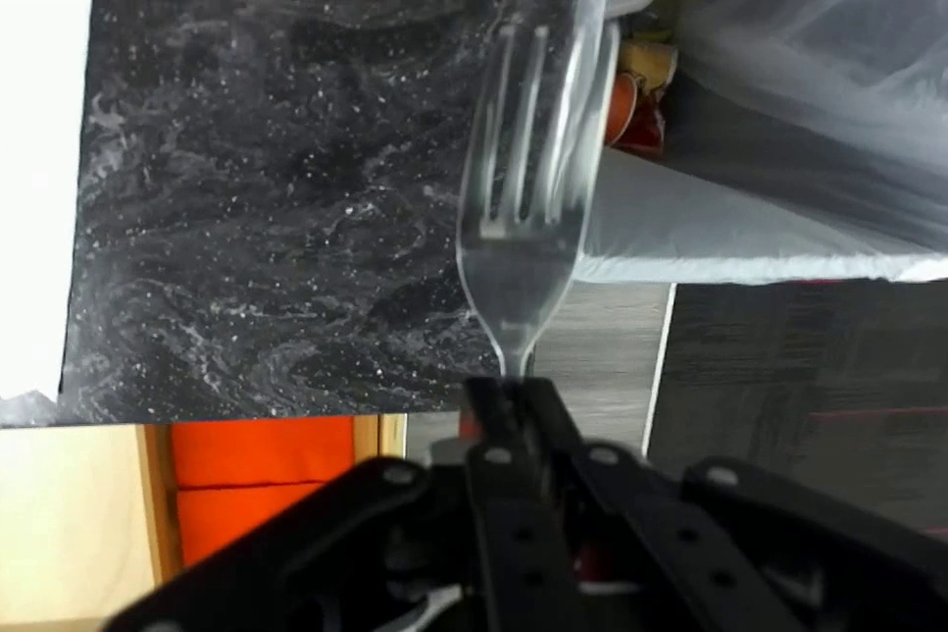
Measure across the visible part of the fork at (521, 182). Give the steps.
Physical size ≈ 3.1 cm
Endpoints: (464, 172), (591, 194)
Size in the image = √((591 - 464)² + (194 - 172)²) = 129 px
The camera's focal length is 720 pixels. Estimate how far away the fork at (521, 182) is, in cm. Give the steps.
Depth = focal length × physical size / size in the image = 720 × 3.1 / 129 = 17.3 cm
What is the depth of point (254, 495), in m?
0.54
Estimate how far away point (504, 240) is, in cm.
17.2
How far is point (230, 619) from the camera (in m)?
0.09
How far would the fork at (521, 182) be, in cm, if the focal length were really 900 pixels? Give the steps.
Depth = focal length × physical size / size in the image = 900 × 3.1 / 129 = 21.6 cm
